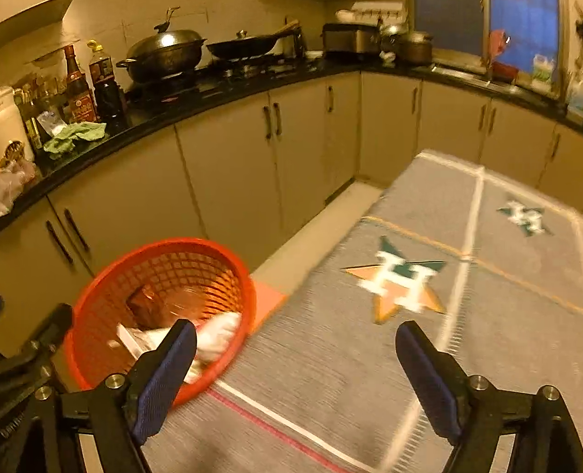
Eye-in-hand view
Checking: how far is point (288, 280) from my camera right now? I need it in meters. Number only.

1.21

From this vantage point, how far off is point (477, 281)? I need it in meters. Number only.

0.24

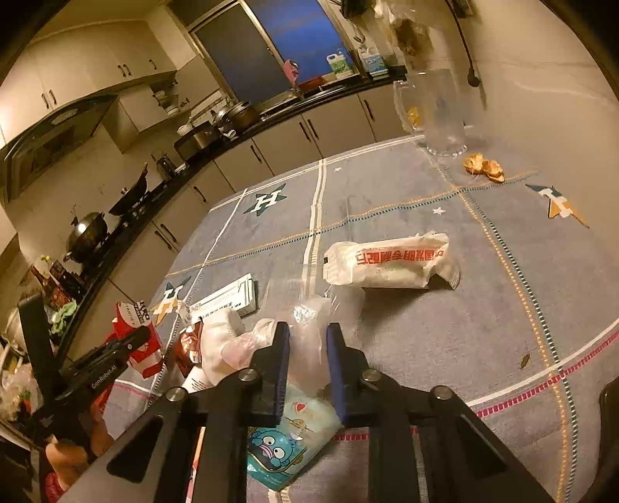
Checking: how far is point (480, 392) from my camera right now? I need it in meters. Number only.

0.11

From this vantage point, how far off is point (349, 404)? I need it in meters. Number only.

0.06

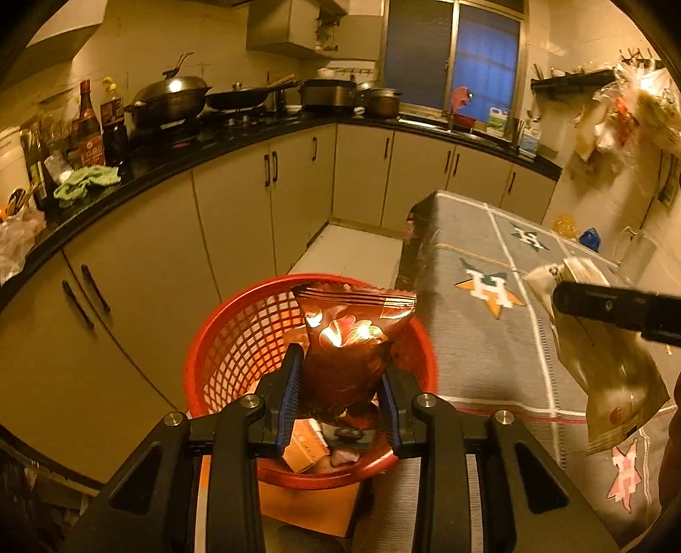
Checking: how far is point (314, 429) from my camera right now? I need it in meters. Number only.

0.25

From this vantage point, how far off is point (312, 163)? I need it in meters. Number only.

1.27

